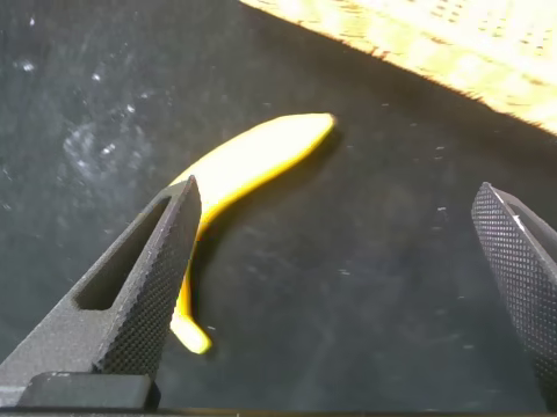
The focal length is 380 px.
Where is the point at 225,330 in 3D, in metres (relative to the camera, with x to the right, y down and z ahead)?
(-0.038, 0.088, 0.275)

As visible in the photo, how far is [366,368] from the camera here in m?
0.249

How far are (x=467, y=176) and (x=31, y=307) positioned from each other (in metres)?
0.345

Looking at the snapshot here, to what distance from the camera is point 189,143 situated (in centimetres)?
28.5

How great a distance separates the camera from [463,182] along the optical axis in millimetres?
235

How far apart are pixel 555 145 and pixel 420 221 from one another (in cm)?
9.5

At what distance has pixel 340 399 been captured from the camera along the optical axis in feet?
0.828

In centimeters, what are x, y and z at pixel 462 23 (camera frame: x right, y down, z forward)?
(11.7, -11.8, 23.1)

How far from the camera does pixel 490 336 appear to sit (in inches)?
9.01

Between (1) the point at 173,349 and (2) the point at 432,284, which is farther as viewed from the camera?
(1) the point at 173,349

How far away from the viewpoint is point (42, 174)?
1.040ft

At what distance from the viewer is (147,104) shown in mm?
294

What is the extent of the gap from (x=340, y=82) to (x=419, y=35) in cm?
7.3

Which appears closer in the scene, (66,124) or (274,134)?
(274,134)

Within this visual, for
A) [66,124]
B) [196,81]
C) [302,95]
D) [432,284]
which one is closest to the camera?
[432,284]

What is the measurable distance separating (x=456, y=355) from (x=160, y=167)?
0.246 m

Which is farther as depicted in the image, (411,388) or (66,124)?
(66,124)

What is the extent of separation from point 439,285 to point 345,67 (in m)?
0.159

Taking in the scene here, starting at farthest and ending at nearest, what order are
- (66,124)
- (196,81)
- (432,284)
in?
(66,124) > (196,81) > (432,284)

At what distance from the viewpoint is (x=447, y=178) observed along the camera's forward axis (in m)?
0.238

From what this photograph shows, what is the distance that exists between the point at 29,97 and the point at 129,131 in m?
0.096

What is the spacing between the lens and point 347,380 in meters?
0.251

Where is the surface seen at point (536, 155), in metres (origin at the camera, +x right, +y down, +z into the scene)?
(0.163, -0.033, 0.224)
